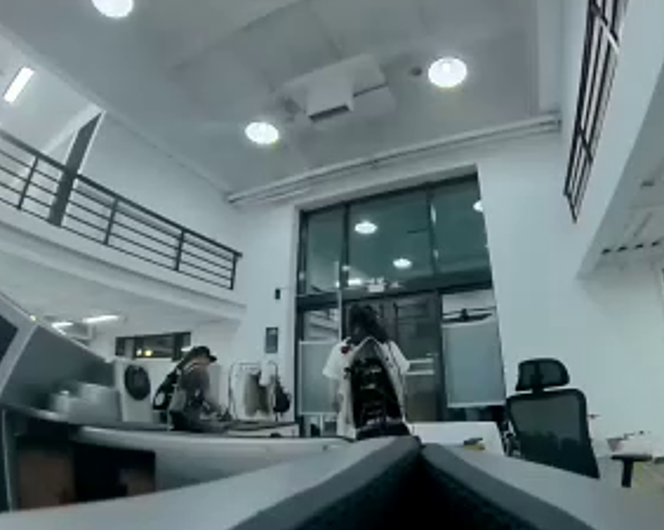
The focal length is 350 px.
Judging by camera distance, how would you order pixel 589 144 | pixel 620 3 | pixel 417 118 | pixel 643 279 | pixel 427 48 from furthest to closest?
pixel 417 118 > pixel 427 48 > pixel 643 279 > pixel 589 144 > pixel 620 3

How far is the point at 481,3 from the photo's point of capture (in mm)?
3383

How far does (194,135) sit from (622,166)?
19.056 feet

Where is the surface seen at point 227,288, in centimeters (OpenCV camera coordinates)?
(-173.3, 38.1, 600.7)

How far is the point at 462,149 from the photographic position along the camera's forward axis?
4.958 meters

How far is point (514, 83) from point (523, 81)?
0.140m

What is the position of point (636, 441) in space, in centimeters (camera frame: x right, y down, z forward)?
(333.3, 207.8, 281.7)

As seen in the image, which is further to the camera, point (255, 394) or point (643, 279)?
point (255, 394)

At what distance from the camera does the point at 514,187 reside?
4448mm

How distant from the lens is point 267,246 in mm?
6186

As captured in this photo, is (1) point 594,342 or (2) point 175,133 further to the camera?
(2) point 175,133

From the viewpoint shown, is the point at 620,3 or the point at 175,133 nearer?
the point at 620,3

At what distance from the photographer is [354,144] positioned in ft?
18.512

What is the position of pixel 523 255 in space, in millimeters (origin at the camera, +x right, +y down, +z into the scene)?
(2472, -131, 4171)

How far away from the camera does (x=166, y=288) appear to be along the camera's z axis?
501.5 centimetres

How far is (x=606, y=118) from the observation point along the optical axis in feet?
6.213

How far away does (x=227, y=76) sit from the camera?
15.794 feet

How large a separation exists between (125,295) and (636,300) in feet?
21.772

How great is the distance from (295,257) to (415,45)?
3694mm

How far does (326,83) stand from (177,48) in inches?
81.38

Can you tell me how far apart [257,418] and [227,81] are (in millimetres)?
4773

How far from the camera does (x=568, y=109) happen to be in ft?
11.314

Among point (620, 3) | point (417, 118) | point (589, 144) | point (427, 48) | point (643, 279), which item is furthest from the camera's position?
point (417, 118)
